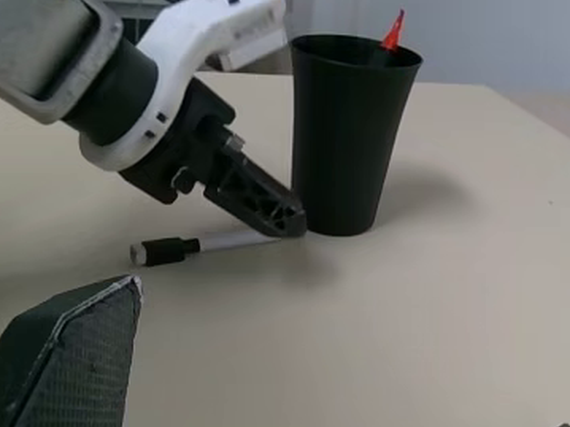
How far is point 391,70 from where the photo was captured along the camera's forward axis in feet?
1.196

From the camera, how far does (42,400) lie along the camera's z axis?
0.212 ft

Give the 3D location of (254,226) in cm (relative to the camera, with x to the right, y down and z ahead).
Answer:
(-1.7, 0.7, 35.2)

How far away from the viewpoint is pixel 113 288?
9.1cm

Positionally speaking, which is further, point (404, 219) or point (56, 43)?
point (404, 219)

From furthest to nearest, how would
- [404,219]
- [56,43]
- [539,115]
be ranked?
1. [539,115]
2. [404,219]
3. [56,43]

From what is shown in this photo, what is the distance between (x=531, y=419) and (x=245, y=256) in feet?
0.600

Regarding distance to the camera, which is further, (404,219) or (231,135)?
(404,219)

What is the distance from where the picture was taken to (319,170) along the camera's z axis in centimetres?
38.8

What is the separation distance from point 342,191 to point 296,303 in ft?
0.290

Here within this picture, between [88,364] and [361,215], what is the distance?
34.3 centimetres

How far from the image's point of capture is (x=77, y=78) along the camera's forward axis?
0.904 ft

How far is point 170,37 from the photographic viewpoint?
310 mm

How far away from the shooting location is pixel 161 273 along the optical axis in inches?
13.93

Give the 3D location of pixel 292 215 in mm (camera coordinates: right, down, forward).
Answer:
(5, 1, 350)

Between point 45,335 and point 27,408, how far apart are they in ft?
0.035

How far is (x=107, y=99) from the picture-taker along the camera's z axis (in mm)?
289

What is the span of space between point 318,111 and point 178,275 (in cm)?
12.4

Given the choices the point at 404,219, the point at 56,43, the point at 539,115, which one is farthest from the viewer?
the point at 539,115

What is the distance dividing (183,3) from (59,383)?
286 mm

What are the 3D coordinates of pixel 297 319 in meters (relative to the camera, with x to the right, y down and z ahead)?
(0.007, 0.056, 0.327)

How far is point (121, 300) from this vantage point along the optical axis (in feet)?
0.303
